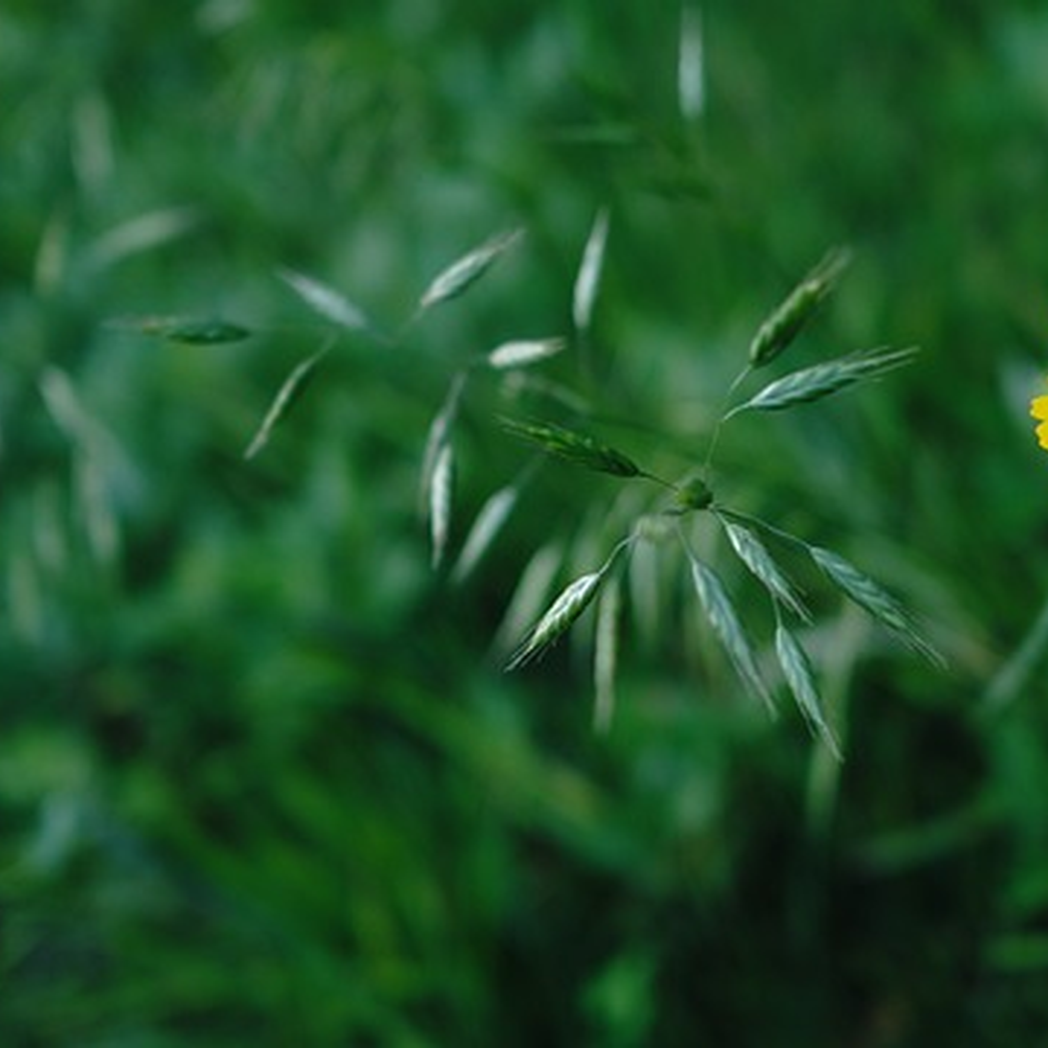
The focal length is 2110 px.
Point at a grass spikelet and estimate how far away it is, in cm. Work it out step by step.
Position in the image: (825, 379)
Edge pixels: (729, 411), (918, 350)
Apparent span = √((918 - 729)² + (411 - 350)²) = 199 px
Real span ≈ 2.4 cm
Distance from the camera = focal length · real span / apparent span = 2110 · 2.4 / 199 = 25.4 cm
